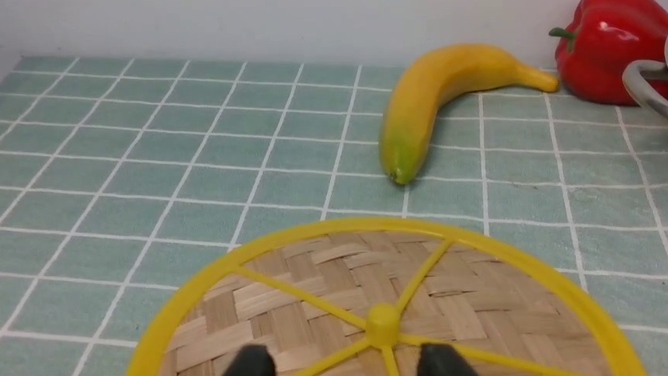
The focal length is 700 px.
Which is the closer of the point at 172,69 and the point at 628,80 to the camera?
the point at 628,80

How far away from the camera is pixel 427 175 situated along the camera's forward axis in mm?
432

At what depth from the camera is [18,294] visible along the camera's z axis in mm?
355

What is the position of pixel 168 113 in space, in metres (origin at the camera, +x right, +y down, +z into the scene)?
(-0.120, -0.054, 0.510)

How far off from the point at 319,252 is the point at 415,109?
0.140 metres

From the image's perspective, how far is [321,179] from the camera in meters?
0.433

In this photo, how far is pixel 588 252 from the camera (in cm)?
36.8

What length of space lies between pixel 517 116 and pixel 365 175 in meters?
0.126

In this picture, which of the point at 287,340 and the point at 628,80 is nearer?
the point at 287,340

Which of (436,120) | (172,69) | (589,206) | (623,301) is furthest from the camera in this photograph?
(172,69)

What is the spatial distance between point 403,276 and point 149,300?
5.06 inches

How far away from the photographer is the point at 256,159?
454mm

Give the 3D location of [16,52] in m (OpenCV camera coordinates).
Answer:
(-0.269, -0.115, 0.603)

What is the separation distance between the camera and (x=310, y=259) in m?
0.338

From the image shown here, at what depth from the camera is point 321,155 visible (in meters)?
0.455

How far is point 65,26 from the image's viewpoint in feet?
1.910

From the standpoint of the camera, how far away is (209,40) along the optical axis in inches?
22.57

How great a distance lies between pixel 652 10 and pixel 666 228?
173mm

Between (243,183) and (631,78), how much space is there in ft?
0.751

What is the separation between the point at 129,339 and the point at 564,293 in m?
0.204

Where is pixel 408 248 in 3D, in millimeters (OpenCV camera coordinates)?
(36, 30, 343)

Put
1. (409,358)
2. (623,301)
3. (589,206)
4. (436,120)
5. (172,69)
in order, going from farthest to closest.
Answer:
1. (172,69)
2. (436,120)
3. (589,206)
4. (623,301)
5. (409,358)

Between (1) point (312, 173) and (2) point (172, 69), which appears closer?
(1) point (312, 173)
